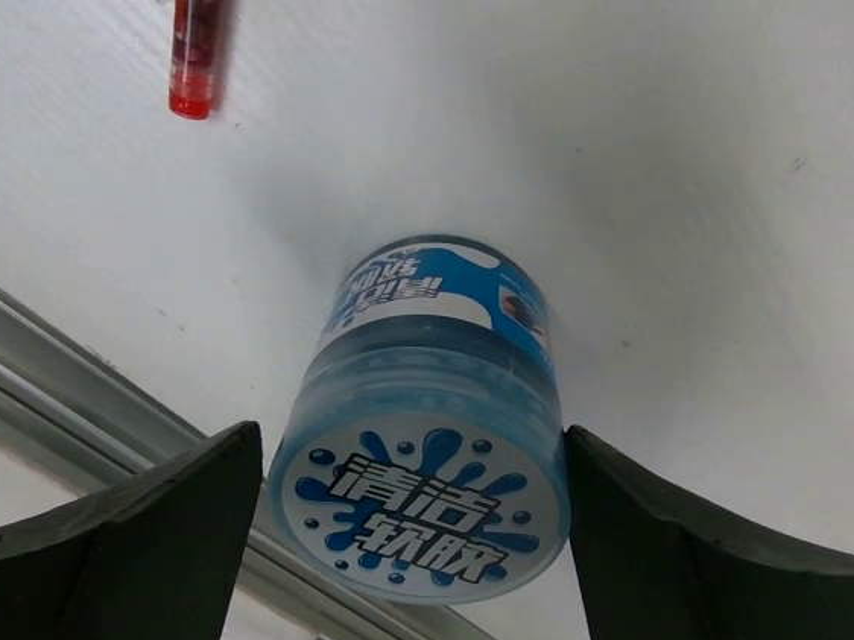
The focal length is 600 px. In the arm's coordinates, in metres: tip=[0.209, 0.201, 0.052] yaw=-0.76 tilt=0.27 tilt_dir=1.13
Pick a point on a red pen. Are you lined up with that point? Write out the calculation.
Red pen: pixel (190, 64)
Spot straight below the gripper: (407, 437)
Gap right in the picture ≈ -0.053 m
Gap up in the picture ≈ 0.079 m
Picture right, in the arm's axes = (cos(yaw), sin(yaw)) = (cos(-0.76), sin(-0.76)) = (0.725, -0.689)
Picture up, in the arm's axes = (-sin(yaw), cos(yaw)) = (0.689, 0.725)
Move = gap right × picture right + gap up × picture up = -0.053 × (0.725, -0.689) + 0.079 × (0.689, 0.725) = (0.016, 0.094) m
Goal = tip + move = (0.209, 0.201) + (0.016, 0.094) = (0.225, 0.295) m
Distance to move = √(0.016² + 0.094²) = 0.095 m
Lined up (within 0.02 m)? 0.095 ≥ 0.02, so no
